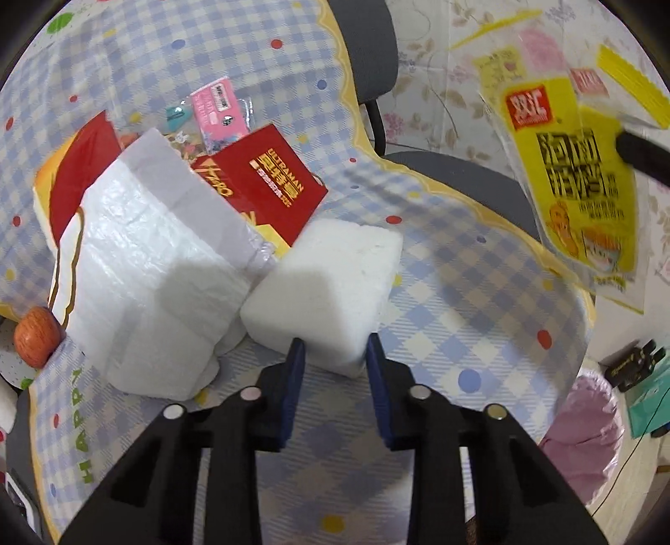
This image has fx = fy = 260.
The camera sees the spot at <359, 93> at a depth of 29.3 cm.
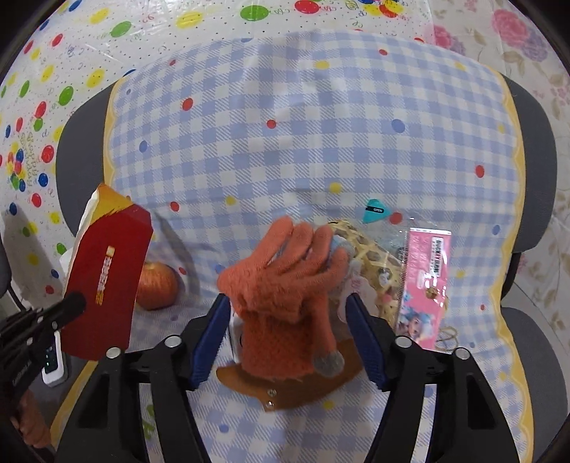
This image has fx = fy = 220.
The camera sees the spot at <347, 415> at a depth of 14.4 cm.
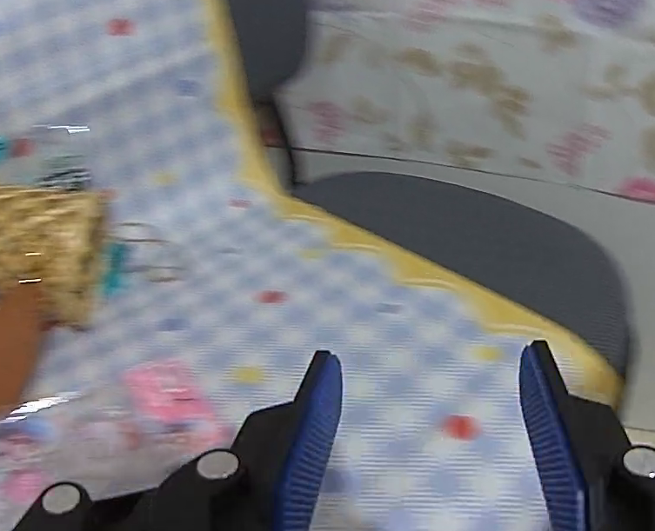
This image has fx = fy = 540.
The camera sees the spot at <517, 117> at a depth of 55.7 cm.
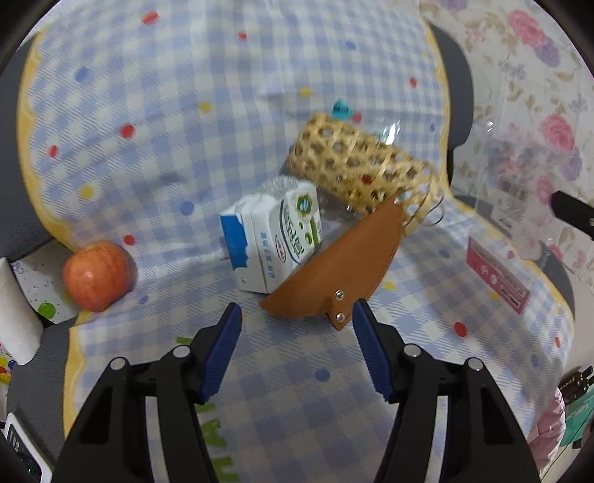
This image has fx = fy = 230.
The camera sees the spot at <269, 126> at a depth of 21.0 cm.
